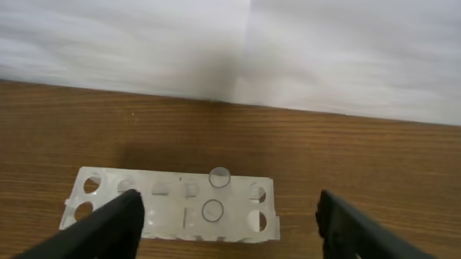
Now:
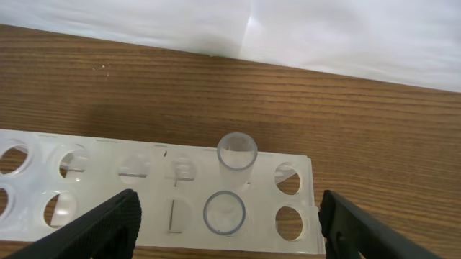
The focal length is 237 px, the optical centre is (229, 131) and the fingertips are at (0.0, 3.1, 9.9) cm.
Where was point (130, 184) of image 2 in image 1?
[158, 199]
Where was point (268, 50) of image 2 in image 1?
[254, 96]
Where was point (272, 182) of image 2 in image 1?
[246, 195]
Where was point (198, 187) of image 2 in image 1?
[200, 199]
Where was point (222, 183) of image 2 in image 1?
[214, 196]
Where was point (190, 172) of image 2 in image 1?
[195, 190]
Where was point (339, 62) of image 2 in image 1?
[309, 103]
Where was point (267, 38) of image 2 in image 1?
[252, 89]
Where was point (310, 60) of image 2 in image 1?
[286, 102]
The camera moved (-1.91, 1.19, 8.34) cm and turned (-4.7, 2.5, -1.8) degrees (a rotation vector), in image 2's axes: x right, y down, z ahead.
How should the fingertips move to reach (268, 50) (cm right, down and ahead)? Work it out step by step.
Same point in image 1: (254, 96)
Lens distortion: small
With the camera's turn undone = (254, 96) rotated by (4.7, -2.5, 1.8) degrees = (245, 77)
Disparity in y = 77 - 50 = 27 px
Pixels from centre = 77 - 131 = -54 px
Depth = (focal length * move down - pixels from centre * move ahead) / disparity = (237 * 1.19 - (-54) * 8.34) / 27 = (282.03 - (-450.36)) / 27 = 732.39 / 27 = 27.1 cm
Right of the camera = (x - centre x) * depth / focal length = (268 - 229) * 27.1 / 237 = 4.5 cm
Down from the camera = (y - centre y) * depth / focal length = (50 - 131) * 27.1 / 237 = -9.3 cm
Offset = (right, down, depth) - fingertips = (4.5, -9.3, 27.1) - (0.0, 3.1, 9.9) = (4.5, -12.4, 17.2) cm
Between the fingers? no
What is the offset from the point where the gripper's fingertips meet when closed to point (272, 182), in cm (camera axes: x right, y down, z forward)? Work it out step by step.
Same point in image 1: (246, 195)
Lens distortion: small
With the camera's turn undone = (246, 195) rotated by (4.7, -2.5, 1.8) degrees = (234, 175)
Disparity in x = 234 - 272 = -38 px
Pixels from centre = 234 - 229 = 5 px
Depth = (focal length * move right - pixels from centre * move ahead) / disparity = (237 * (-1.91) - 5 * 8.34) / (-38) = (-452.67 - 41.7) / (-38) = -494.37 / (-38) = 13.0 cm
Right of the camera = (x - centre x) * depth / focal length = (272 - 229) * 13.0 / 237 = 2.4 cm
Down from the camera = (y - centre y) * depth / focal length = (182 - 131) * 13.0 / 237 = 2.8 cm
Offset = (right, down, depth) - fingertips = (2.4, 2.8, 13.0) - (0.0, 3.1, 9.9) = (2.4, -0.3, 3.1) cm
Between the fingers? no
